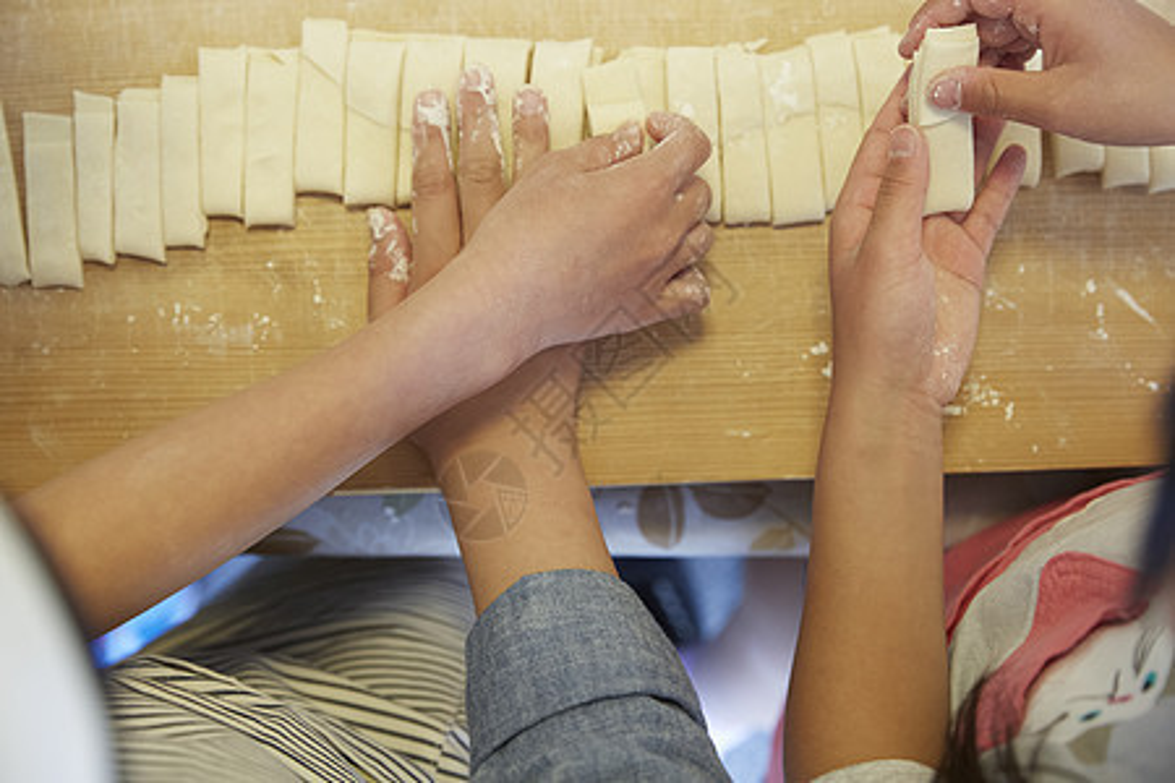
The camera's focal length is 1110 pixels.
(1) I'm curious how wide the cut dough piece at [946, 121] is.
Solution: 27 millimeters
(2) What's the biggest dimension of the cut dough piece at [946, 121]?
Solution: 82 millimeters
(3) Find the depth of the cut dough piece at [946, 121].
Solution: 503 millimeters
